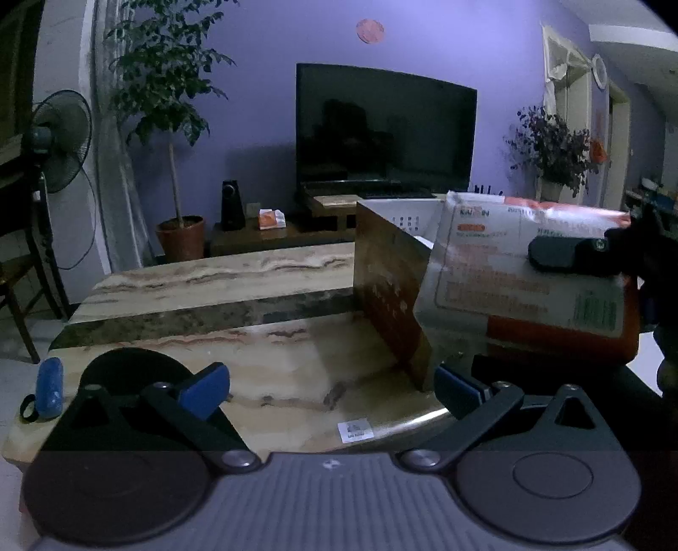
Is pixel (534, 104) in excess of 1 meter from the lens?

yes

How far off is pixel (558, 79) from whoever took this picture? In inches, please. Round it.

68 inches

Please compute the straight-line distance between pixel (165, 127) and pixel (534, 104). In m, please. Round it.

2.60 meters

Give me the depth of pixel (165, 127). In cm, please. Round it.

117 centimeters

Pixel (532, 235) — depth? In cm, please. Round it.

15 centimeters

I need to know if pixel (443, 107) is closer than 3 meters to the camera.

yes

